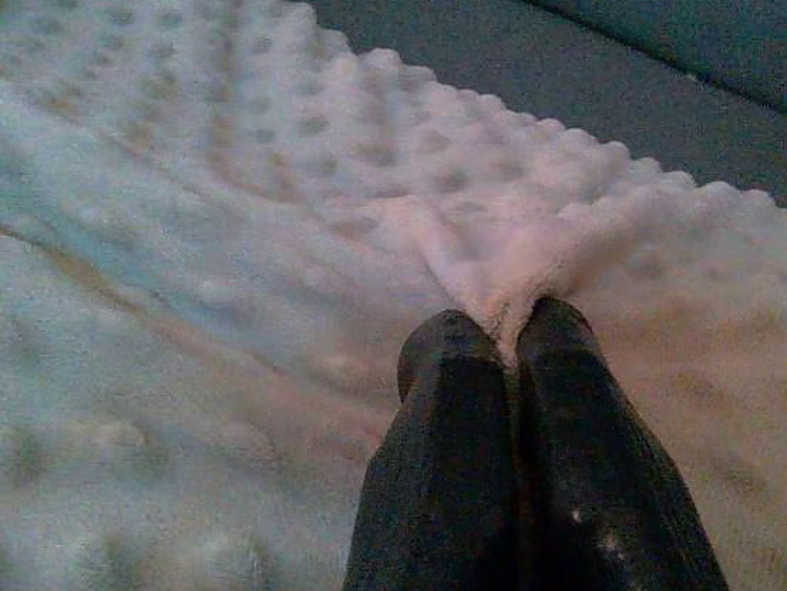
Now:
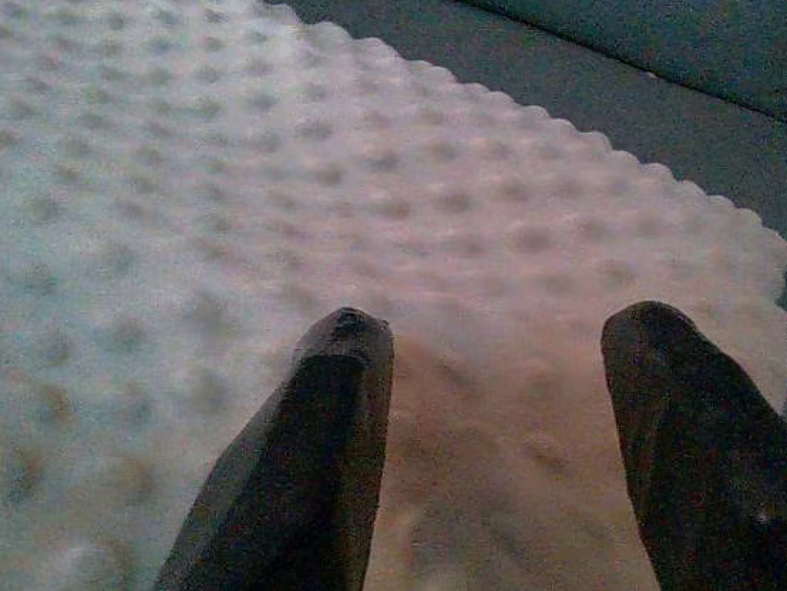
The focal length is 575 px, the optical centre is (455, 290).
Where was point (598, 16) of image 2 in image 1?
[639, 14]
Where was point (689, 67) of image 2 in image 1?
[730, 71]
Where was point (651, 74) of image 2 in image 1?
[690, 76]
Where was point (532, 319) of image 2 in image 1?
hidden
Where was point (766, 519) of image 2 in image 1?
on the gripper
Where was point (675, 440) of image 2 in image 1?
on the gripper
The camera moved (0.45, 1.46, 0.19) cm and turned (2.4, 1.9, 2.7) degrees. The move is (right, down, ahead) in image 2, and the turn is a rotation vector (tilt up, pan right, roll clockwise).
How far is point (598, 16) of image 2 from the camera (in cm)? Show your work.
Match in image 1: (639, 14)
Lens distortion: small
With the camera's turn undone = (639, 14) rotated by (-2.4, -1.9, -2.7) degrees = (603, 38)
Parallax in y = 38 - 16 = 22 px
Pixels from centre = 38 - 290 = -252 px
Depth = (focal length * move down - pixels from centre * move ahead) / parallax = (575 * 1.46 - (-252) * 0.19) / 22 = (839.5 - (-47.88)) / 22 = 887.38 / 22 = 40.3 cm
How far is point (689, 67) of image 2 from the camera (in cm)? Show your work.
Match in image 1: (730, 71)
Lens distortion: small
With the camera's turn undone = (730, 71) rotated by (-2.4, -1.9, -2.7) degrees = (693, 89)
Parallax in y = 89 - 67 = 22 px
Pixels from centre = 89 - 290 = -201 px
Depth = (focal length * move down - pixels from centre * move ahead) / parallax = (575 * 1.46 - (-201) * 0.19) / 22 = (839.5 - (-38.19)) / 22 = 877.69 / 22 = 39.9 cm
